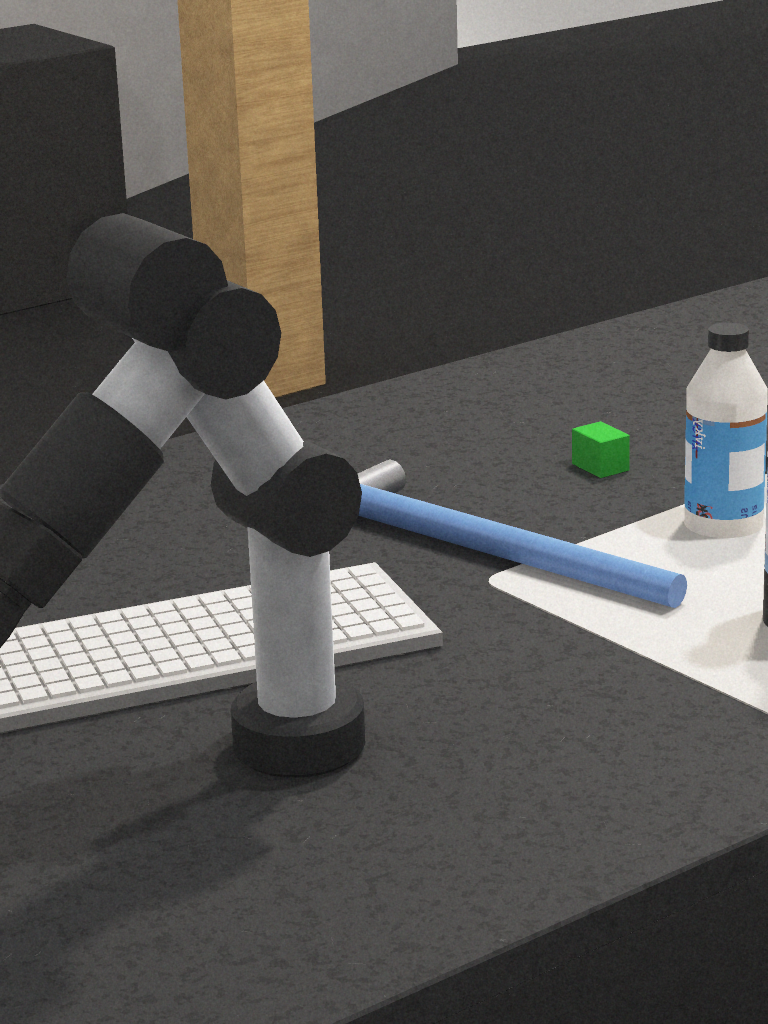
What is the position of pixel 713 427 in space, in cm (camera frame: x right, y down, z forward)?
(24.6, -6.3, 173.5)

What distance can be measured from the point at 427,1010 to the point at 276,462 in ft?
1.098

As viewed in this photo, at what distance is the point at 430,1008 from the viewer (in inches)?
48.87

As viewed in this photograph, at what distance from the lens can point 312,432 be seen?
201.2cm

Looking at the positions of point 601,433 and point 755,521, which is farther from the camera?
point 601,433

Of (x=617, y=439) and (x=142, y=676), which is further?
(x=617, y=439)

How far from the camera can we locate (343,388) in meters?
4.249

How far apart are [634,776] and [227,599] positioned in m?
0.365

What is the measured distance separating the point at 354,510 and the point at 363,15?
16.867ft

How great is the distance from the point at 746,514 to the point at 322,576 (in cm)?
46.4

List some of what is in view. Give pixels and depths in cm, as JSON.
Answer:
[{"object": "hammer", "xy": [512, 540], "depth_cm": 172.3}]

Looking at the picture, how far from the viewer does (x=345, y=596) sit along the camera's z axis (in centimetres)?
165.3

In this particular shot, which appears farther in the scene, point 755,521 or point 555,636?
point 755,521

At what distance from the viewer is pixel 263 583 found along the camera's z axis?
1417 millimetres

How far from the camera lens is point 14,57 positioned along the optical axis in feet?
15.160

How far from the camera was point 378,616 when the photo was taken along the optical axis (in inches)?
63.81

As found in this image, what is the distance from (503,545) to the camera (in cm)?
172.7

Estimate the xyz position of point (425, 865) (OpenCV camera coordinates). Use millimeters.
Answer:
(24, 204, 1345)
